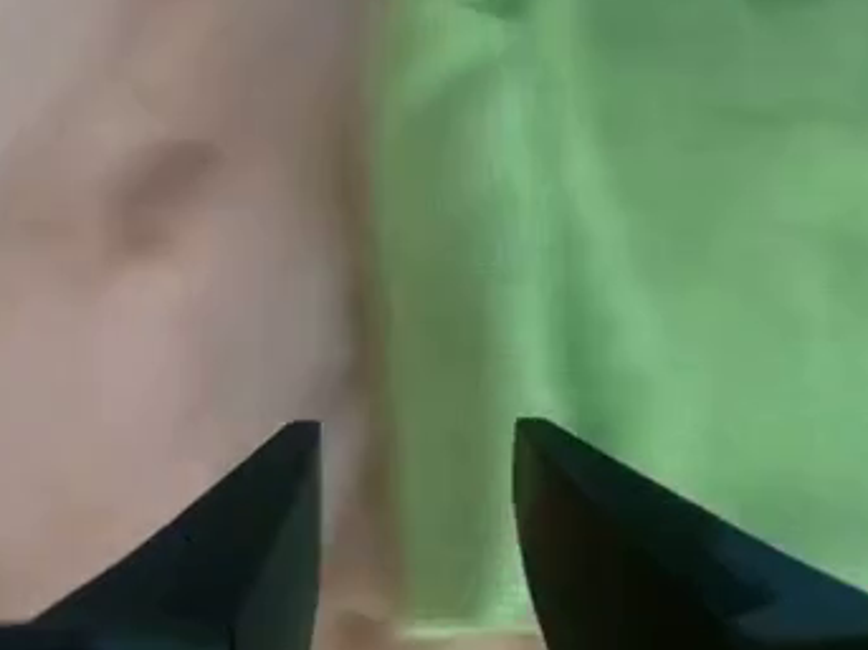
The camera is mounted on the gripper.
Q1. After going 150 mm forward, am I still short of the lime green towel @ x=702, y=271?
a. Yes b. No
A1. b

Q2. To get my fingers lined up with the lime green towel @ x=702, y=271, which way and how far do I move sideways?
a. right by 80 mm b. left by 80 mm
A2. a

